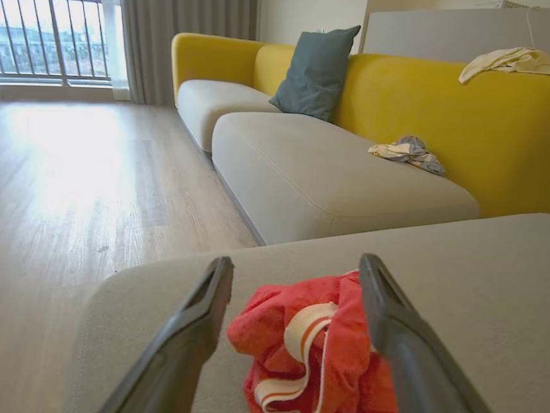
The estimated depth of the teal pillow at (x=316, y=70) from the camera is 153.8 cm.
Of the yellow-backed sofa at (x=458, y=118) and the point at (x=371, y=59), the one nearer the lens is the yellow-backed sofa at (x=458, y=118).
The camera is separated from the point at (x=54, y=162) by 171.2 cm.
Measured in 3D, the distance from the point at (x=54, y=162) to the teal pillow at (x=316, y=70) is 142.7 cm.
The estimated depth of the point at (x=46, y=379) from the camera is 65.9 cm.
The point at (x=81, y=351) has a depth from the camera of 34.5 cm.
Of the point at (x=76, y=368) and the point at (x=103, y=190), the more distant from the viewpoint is the point at (x=103, y=190).
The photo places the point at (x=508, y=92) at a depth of 85.7 cm.
